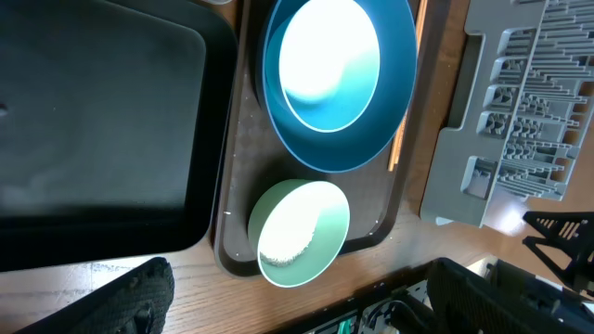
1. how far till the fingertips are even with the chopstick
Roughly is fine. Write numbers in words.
Three hundred thirty-five millimetres
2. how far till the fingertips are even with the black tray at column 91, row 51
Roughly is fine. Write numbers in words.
One hundred fifty-three millimetres
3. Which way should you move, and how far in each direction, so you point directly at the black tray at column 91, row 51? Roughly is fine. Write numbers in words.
Left: one hundred forty-six millimetres / up: fifty-three millimetres
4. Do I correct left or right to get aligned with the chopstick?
Right
